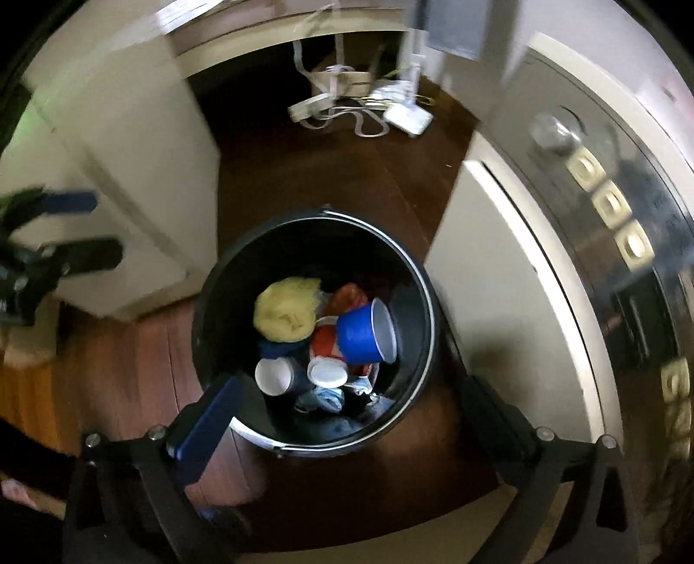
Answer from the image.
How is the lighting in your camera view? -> Dim and uneven, with dark shadows
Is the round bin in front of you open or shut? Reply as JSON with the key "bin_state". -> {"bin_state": "open"}
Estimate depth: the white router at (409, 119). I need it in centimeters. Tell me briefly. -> The white router at (409, 119) sits about 63.8cm away.
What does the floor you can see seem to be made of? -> The floor seems to be made of dark reddish-brown wood or a wood-look material.
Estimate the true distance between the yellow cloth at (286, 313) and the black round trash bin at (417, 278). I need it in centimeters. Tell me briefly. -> 17.1cm
